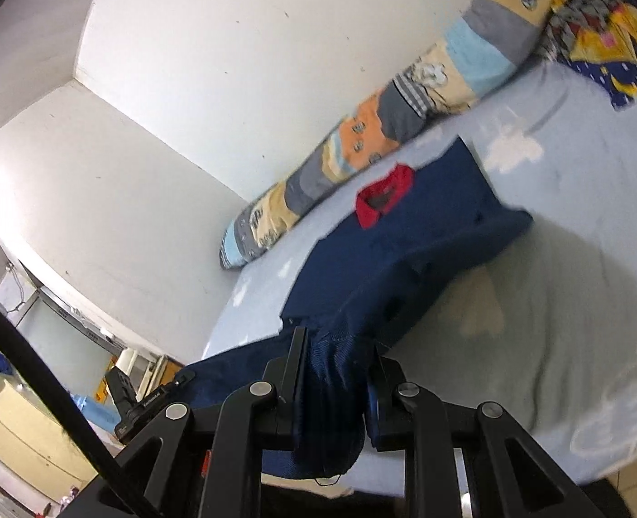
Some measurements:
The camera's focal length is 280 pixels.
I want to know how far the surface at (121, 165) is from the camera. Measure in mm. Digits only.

1235

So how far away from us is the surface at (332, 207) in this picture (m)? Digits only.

0.876

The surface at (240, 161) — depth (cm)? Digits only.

153.3

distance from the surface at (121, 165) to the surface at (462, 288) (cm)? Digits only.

171.0

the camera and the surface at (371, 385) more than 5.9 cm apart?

yep

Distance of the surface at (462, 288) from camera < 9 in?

nope

